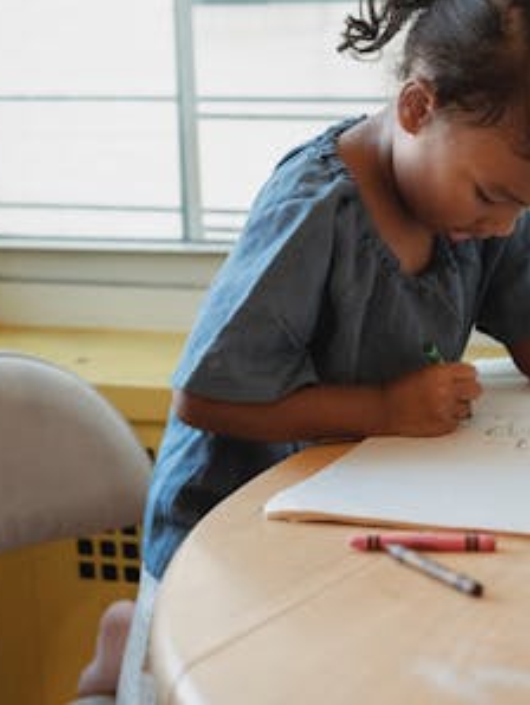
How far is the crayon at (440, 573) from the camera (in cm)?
106.8
